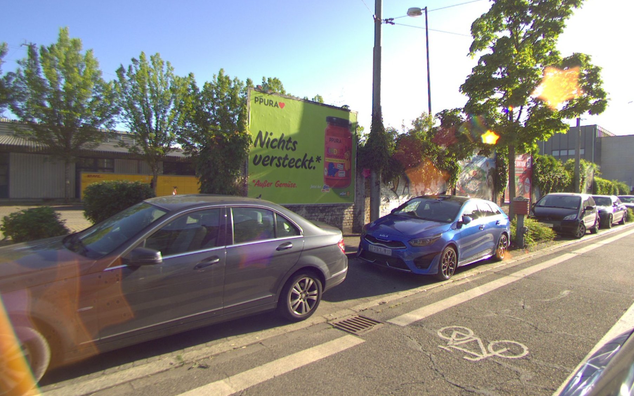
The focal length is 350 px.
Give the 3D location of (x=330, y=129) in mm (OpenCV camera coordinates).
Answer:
(378, -1820, 9600)

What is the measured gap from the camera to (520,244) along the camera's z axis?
31.4 feet

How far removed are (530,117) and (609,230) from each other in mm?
7412

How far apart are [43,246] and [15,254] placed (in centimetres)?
21

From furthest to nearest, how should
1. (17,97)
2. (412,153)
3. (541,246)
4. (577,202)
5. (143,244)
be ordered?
(17,97), (577,202), (412,153), (541,246), (143,244)

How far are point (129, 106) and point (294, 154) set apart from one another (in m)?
17.0

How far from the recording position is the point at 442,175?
13.4 metres

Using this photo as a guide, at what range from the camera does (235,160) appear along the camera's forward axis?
769 centimetres

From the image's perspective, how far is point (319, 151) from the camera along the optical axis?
9389 mm

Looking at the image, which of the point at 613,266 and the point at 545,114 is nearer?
the point at 613,266

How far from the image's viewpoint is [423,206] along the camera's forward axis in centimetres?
831

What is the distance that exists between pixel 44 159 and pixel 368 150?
24.4m

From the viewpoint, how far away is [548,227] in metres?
10.8

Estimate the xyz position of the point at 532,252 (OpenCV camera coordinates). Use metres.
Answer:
(5.45, 1.34, 8.86)

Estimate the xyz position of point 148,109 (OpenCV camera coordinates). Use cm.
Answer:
(-1066, -537, 2185)

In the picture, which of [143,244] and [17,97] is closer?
[143,244]

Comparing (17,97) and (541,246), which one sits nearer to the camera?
(541,246)

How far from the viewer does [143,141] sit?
74.6 feet

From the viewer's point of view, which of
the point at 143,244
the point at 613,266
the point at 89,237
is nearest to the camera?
the point at 89,237

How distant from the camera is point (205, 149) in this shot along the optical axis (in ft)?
25.5

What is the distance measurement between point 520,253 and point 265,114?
280 inches

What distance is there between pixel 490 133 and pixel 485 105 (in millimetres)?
2346

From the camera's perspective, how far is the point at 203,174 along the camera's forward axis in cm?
761
